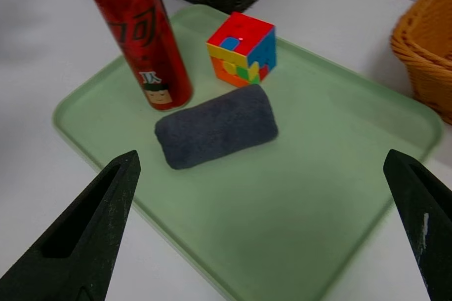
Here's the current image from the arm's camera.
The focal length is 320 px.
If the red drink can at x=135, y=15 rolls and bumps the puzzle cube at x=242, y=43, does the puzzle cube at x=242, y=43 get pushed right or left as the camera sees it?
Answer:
Right
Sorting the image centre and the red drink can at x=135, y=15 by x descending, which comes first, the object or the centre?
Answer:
The centre
